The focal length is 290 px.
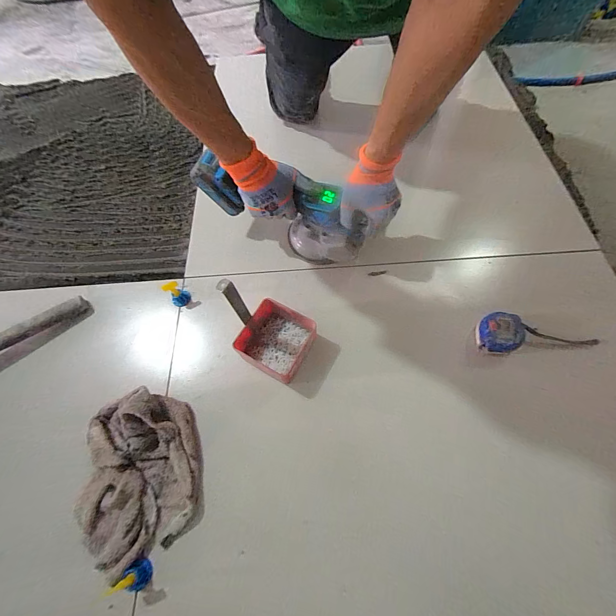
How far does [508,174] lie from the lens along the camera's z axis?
2.339 feet

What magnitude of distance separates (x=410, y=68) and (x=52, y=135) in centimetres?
95.5

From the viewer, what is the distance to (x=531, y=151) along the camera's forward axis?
0.680 metres

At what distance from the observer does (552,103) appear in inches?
30.58

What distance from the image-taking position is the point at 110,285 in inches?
22.03

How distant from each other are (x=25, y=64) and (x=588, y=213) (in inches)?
65.79

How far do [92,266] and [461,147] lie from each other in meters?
0.937

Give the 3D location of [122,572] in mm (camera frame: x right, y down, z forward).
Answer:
(-224, 320, 355)

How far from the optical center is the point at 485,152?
0.754 m

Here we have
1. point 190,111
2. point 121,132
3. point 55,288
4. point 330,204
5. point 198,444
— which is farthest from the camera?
point 121,132

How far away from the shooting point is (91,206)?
2.229 ft

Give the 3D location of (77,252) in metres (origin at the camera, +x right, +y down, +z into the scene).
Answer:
(-0.486, -0.117, 0.621)

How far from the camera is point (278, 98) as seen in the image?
0.662m

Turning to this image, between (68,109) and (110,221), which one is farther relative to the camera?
(68,109)

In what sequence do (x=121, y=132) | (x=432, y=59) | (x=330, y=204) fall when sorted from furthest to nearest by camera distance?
1. (x=121, y=132)
2. (x=330, y=204)
3. (x=432, y=59)

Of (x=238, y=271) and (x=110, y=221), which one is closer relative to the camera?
(x=238, y=271)

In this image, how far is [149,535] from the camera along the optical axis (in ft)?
1.257

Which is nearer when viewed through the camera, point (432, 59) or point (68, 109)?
point (432, 59)

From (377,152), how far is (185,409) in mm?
461

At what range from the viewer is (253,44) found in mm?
1010

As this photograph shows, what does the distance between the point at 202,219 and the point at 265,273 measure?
0.645 ft

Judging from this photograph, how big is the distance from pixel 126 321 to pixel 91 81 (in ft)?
2.763

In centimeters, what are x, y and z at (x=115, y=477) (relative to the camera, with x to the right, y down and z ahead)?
(-25.6, 22.5, 39.1)
